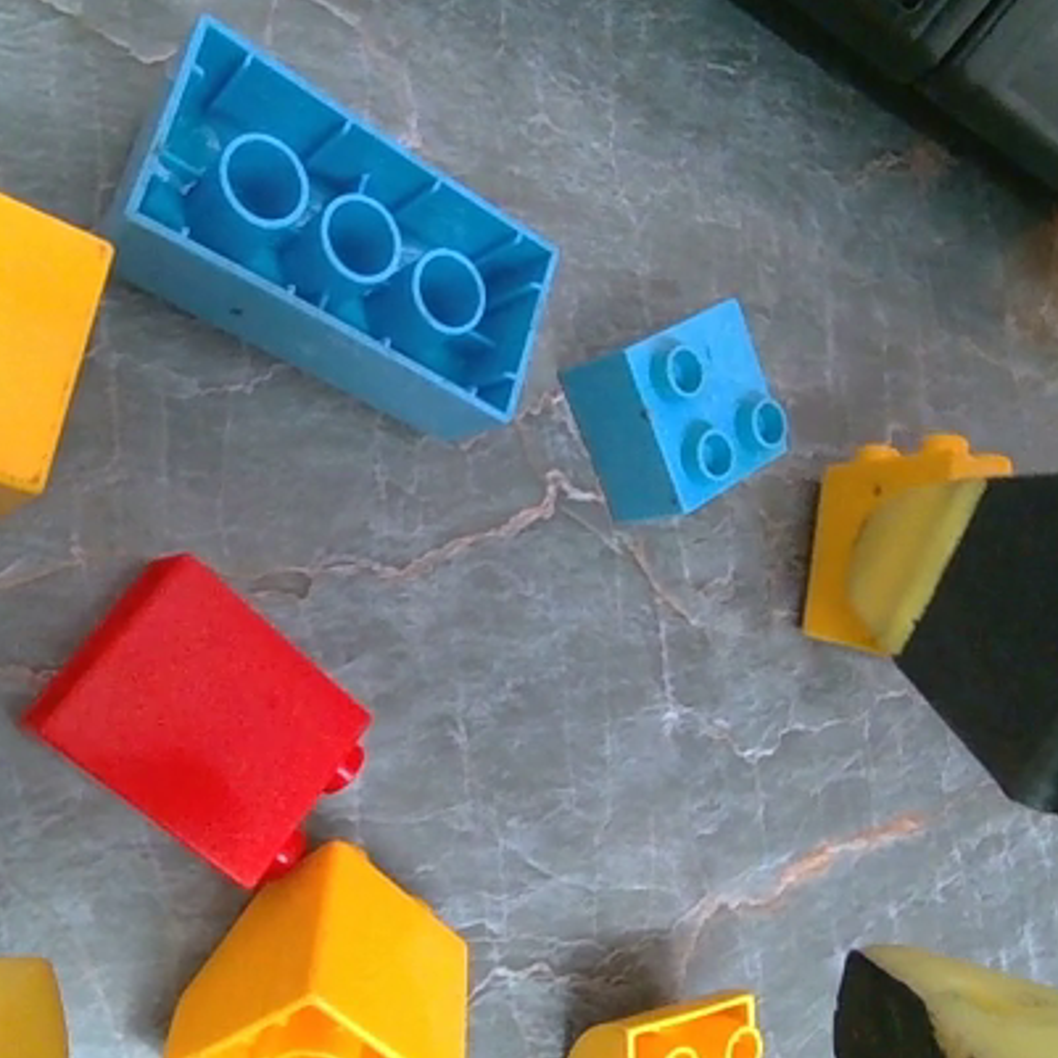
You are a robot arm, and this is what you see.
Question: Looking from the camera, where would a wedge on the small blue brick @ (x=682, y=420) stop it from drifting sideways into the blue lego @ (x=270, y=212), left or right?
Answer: left

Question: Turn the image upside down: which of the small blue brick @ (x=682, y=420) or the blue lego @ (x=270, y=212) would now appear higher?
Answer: the small blue brick

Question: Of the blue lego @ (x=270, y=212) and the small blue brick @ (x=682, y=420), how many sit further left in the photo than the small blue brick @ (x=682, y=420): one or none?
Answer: one

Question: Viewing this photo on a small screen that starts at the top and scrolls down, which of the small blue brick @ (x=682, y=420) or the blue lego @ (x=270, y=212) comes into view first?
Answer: the blue lego

